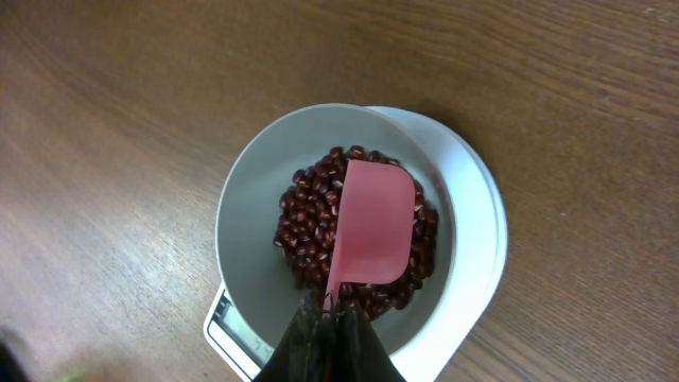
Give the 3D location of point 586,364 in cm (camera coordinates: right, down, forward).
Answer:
(13.4, 9.3, 18.3)

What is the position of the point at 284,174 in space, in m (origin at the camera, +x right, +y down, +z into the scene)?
(-0.030, -0.009, 0.204)

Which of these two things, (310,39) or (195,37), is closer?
(310,39)

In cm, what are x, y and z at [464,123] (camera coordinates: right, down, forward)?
(8.1, -4.3, 21.9)

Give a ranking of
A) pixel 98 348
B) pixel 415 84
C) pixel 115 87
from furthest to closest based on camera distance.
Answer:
pixel 115 87 → pixel 98 348 → pixel 415 84

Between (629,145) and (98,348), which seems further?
(98,348)

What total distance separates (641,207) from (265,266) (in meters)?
0.20

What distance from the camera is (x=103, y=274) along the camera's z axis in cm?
34.6

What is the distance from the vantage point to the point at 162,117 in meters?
0.33

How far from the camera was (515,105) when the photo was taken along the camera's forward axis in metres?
0.21

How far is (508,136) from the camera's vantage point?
0.21 m

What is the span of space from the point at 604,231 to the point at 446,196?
0.374 feet

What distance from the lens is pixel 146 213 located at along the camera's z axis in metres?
0.33

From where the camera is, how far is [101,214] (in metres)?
0.35

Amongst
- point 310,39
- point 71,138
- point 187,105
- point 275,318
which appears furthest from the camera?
point 71,138

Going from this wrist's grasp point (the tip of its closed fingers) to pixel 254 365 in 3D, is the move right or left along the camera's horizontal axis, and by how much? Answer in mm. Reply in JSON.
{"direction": "left", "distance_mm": 59}

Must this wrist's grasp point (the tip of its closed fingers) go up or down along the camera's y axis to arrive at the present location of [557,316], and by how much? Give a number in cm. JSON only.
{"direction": "down", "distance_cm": 3.5}

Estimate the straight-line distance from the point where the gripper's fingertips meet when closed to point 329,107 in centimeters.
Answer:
9.8

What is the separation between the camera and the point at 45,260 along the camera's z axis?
0.39 meters

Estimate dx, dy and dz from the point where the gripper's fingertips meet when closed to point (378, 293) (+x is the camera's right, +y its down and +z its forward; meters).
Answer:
(0.022, 0.019, 0.086)

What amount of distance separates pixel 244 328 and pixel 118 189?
20.9cm

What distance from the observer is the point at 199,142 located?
0.31 meters

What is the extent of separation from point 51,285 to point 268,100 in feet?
1.09

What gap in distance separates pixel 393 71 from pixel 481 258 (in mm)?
140

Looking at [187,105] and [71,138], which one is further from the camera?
[71,138]

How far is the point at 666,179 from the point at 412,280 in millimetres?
142

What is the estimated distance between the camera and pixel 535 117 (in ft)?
0.67
